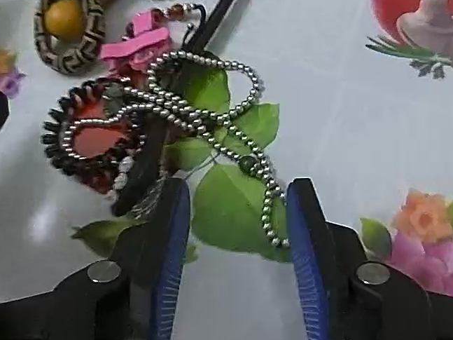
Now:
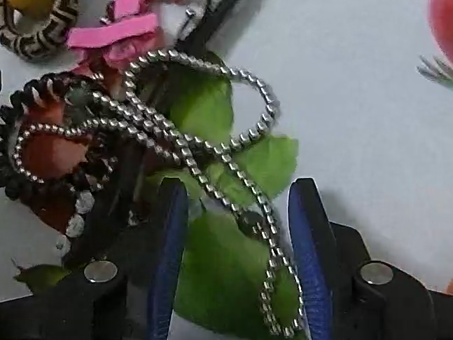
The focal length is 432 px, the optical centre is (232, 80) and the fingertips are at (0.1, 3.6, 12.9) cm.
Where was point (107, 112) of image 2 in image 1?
[136, 100]
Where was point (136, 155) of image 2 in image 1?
[161, 128]
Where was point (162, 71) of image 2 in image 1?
[174, 66]
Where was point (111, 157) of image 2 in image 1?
[142, 134]
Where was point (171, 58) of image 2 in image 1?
[181, 56]
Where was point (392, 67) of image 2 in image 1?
[346, 47]
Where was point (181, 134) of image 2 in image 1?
[193, 109]
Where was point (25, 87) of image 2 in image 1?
[69, 94]
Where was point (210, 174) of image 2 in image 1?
[217, 136]
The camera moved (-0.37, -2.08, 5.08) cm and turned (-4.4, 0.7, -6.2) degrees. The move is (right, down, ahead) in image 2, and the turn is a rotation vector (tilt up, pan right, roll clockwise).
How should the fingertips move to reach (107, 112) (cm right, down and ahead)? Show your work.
Same point in image 1: (136, 100)
Lens distortion: small
Without the rotation = (136, 100) rotated by (4.4, -0.7, 6.2) degrees = (131, 56)
Shift in y = 56 - 112 = -56 px
Pixels from centre = 56 - 80 = -24 px
Depth = (focal length * move down - pixels from centre * move ahead) / shift = (432 * (-2.08) - (-24) * 5.08) / (-56) = (-898.56 - (-121.92)) / (-56) = -776.64 / (-56) = 13.9 cm
Right of the camera = (x - centre x) * depth / focal length = (107 - 232) * 13.9 / 432 = -4.0 cm
Down from the camera = (y - centre y) * depth / focal length = (112 - 80) * 13.9 / 432 = 1.0 cm
From the fingertips = (right, down, depth) - fingertips = (-4.0, 1.0, 13.9) - (0.1, 3.6, 12.9) = (-4.1, -2.6, 1.0) cm
If I closed now, would that point be between the fingertips? no
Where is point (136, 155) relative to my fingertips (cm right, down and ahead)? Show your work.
Same point in image 1: (161, 128)
Lens distortion: small
Without the rotation = (161, 128) rotated by (4.4, -0.7, 6.2) degrees = (153, 87)
Shift in y = 87 - 155 = -68 px
Pixels from centre = 87 - 80 = 7 px
Depth = (focal length * move down - pixels from centre * move ahead) / shift = (432 * (-2.08) - 7 * 5.08) / (-68) = (-898.56 - 35.56) / (-68) = -934.12 / (-68) = 13.7 cm
Right of the camera ≈ -3.2 cm
Down from the camera ≈ 2.5 cm
From the fingertips = (right, down, depth) - fingertips = (-3.2, 2.5, 13.7) - (0.1, 3.6, 12.9) = (-3.3, -1.1, 0.8) cm
If I closed now, would that point be between the fingertips? maybe
